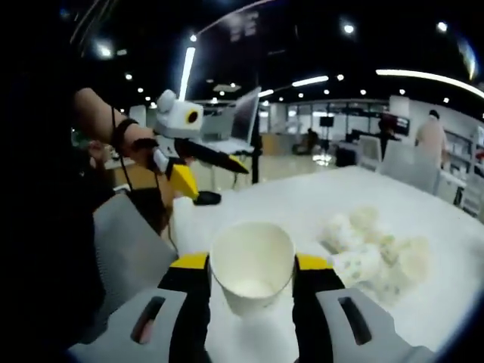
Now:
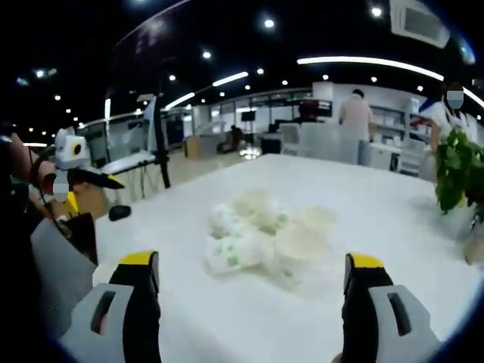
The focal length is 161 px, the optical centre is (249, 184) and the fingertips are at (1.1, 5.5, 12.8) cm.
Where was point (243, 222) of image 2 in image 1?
[360, 238]
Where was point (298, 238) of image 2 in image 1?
[412, 263]
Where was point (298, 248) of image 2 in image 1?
[411, 271]
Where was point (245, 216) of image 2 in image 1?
[360, 232]
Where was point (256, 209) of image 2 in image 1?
[368, 226]
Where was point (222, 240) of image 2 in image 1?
[349, 254]
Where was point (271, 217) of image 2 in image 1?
[379, 237]
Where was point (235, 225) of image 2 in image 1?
[354, 240]
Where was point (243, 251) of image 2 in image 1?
[367, 267]
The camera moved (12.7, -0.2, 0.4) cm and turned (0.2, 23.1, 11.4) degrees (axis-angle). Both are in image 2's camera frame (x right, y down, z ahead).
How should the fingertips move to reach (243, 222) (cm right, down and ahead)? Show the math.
Same point in image 1: (360, 238)
Lens distortion: too large to triangulate
Depth by eye: about 30.2 cm
Right of the camera: about -1.1 cm
Down from the camera: about 7.4 cm
From the fingertips = (right, down, depth) - fingertips = (-1.1, 7.4, 30.2) - (1.1, 5.5, 12.8) = (-2.2, 1.9, 17.4) cm
Would the fingertips close on that exact spot? no
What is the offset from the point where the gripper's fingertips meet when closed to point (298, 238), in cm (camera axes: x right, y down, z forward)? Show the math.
Same point in image 1: (412, 263)
Lens distortion: too large to triangulate
Depth by eye: about 20.2 cm
Right of the camera: about 6.6 cm
Down from the camera: about 7.4 cm
From the fingertips = (right, down, depth) - fingertips = (6.6, 7.4, 20.2) - (1.1, 5.5, 12.8) = (5.5, 1.9, 7.4) cm
Would the fingertips close on that exact spot? no
